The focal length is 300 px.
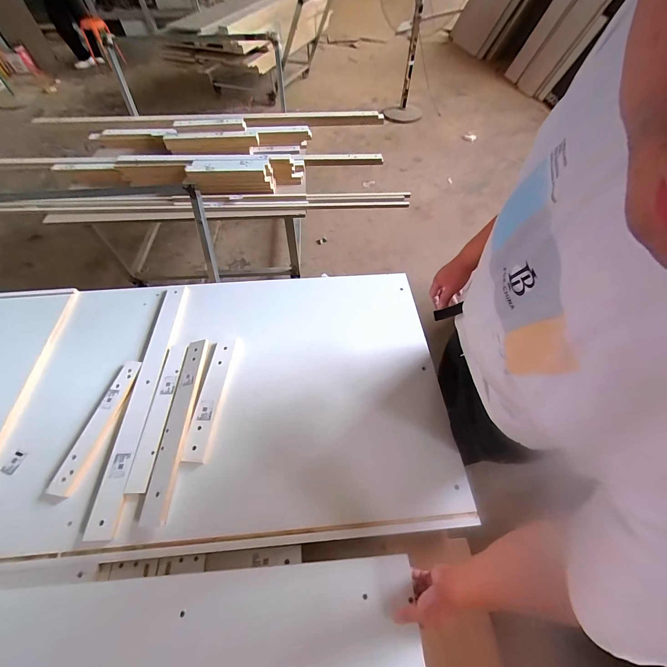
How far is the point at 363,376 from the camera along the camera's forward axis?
936mm

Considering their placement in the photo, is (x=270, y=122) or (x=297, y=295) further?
(x=270, y=122)

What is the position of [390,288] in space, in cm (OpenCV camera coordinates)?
(20.5, -16.1, 106.1)

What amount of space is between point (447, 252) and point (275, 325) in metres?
1.66

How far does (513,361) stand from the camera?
0.33 meters

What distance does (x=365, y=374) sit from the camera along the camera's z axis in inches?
36.94

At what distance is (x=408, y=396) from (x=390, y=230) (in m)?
1.68

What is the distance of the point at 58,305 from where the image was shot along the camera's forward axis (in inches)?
40.73

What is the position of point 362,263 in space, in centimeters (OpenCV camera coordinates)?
(21.7, -51.5, 218.1)

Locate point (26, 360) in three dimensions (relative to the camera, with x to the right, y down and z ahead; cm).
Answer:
(-110.9, 9.6, 106.6)

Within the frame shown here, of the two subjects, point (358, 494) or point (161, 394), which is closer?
point (358, 494)

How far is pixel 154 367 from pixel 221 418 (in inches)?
10.27

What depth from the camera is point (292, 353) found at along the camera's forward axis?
982 millimetres

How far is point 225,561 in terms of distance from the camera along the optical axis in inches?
25.40

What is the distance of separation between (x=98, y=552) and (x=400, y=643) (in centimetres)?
64.2

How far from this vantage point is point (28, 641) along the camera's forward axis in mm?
529

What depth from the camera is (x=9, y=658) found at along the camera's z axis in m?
0.52

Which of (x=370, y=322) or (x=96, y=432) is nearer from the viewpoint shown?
(x=96, y=432)

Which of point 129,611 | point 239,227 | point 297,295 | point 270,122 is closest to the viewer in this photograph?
point 129,611

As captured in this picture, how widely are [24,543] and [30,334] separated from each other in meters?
0.73

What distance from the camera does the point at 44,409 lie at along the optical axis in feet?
2.65

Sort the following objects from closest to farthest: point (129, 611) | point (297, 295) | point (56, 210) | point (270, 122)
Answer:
point (129, 611) < point (297, 295) < point (56, 210) < point (270, 122)

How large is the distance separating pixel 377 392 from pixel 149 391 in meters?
0.65
